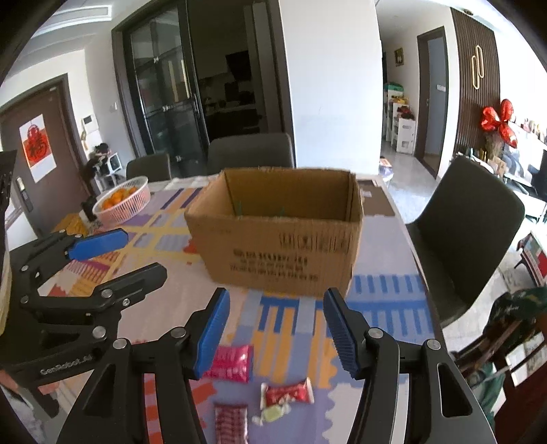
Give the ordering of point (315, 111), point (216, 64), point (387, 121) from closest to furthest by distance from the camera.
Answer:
point (315, 111), point (216, 64), point (387, 121)

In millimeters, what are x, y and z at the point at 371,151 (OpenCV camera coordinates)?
(649, -573, 1262)

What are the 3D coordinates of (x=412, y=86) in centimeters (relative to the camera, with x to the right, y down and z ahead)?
(220.8, -242.8, 224.8)

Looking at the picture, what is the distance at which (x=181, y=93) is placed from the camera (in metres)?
1.312

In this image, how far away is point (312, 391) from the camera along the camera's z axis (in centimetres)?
20.7

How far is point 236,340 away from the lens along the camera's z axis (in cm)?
27.7

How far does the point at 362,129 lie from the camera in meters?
1.177

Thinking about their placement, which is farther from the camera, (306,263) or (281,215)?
(281,215)

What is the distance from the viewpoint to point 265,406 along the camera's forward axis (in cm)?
19.1

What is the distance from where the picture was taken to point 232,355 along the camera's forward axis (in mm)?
243

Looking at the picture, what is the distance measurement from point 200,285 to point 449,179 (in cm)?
82.6

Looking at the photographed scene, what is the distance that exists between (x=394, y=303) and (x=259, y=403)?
0.811 feet

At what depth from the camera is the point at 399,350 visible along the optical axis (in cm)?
6.2

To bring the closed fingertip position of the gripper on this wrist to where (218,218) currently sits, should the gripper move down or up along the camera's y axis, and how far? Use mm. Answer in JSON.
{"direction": "up", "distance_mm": 58}

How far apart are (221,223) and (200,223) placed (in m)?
0.034

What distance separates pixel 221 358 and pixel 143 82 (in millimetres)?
2181

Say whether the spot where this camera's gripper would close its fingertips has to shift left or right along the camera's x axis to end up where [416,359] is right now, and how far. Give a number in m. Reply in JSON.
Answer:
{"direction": "right", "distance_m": 0.055}

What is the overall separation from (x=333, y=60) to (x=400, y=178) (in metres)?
1.768

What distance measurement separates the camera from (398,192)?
6.348ft

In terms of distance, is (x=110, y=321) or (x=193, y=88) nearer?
(x=110, y=321)

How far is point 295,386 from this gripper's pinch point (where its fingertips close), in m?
0.165

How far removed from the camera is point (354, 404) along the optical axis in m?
0.184

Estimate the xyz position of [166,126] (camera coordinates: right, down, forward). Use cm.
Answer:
(-100.1, -98.6, 154.3)

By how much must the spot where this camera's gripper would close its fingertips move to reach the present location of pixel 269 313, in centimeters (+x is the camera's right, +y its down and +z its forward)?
(-1.2, 8.4, 17.9)

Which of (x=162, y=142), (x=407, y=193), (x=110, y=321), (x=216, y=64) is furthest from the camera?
(x=216, y=64)

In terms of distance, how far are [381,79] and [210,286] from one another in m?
1.418

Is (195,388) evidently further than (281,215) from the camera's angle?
No
